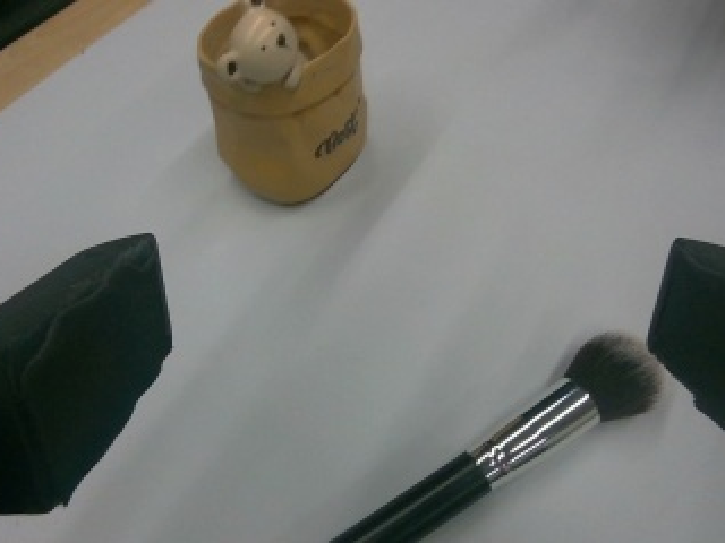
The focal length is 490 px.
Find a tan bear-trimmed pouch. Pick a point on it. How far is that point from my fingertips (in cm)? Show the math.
Where the fingertips would meet: pixel (418, 280), depth: about 11.2 cm
Tan bear-trimmed pouch: pixel (284, 102), depth: about 21.5 cm
Ahead = object depth - fingertip depth = 21.5 - 11.2 = 10.3 cm
Right of the fingertips: about -4.9 cm
Down from the fingertips: about -7.6 cm
Total distance = sqrt(ahead^2 + right^2 + down^2) = sqrt(10.3^2 + (-4.9)^2 + (-7.6)^2) = 13.7 cm
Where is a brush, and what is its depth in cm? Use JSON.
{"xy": [529, 435], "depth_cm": 18.5}
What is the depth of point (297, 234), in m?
0.262
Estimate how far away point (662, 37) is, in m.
0.330
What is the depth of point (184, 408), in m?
0.217
